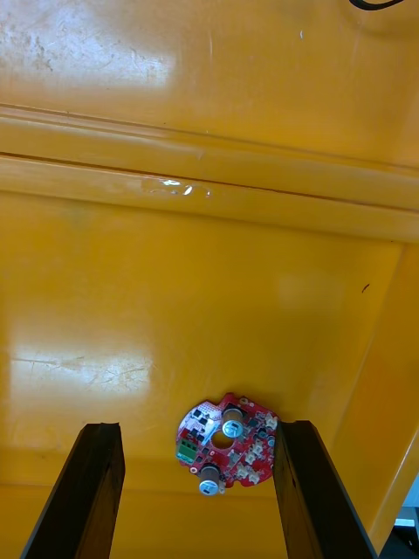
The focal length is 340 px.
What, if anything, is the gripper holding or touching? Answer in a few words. Possibly touching the circuit board
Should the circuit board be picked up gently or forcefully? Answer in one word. Gently
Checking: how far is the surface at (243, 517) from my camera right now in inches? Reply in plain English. It's about 12.2 in away.
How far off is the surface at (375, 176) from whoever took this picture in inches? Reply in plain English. Somewhere near 6.1 in.
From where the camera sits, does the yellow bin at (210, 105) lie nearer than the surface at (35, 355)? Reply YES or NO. YES
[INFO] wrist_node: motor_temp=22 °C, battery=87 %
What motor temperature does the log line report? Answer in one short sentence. The log line reports a motor temperature of 22 °C.
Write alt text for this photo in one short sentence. A red circuit board lies on a glossy yellow surface near two dark gripper fingers.
